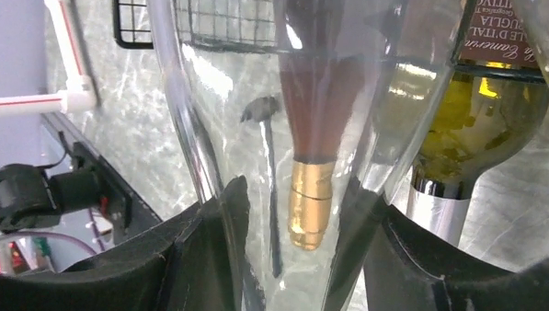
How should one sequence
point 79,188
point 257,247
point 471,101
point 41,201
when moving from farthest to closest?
point 79,188 → point 41,201 → point 471,101 → point 257,247

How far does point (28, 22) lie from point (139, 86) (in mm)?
387

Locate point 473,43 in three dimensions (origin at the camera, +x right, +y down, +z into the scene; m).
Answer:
(0.075, -0.042, 0.142)

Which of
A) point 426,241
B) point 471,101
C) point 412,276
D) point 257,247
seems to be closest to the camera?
point 412,276

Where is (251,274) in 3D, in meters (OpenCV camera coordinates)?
(-0.007, 0.038, 0.129)

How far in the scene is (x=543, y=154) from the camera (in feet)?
0.658

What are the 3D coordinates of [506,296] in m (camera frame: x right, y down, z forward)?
(0.022, 0.014, 0.037)

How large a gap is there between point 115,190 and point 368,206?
0.570 meters

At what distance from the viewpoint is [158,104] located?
1.630 feet

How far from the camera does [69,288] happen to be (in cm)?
4.9

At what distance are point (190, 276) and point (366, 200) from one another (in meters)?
0.053

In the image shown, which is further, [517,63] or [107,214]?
[107,214]

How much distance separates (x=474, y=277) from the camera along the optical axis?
6.5 centimetres

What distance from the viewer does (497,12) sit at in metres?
0.136

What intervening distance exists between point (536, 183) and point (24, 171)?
0.619 metres

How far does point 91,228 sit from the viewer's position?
2.405 feet

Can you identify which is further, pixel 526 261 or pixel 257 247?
pixel 526 261

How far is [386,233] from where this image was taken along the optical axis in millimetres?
93

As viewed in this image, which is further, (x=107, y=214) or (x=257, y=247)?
(x=107, y=214)

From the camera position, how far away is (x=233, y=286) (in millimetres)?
127

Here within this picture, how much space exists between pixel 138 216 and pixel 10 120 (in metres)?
0.425

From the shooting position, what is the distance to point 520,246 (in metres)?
0.219

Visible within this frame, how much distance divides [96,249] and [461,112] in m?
0.721
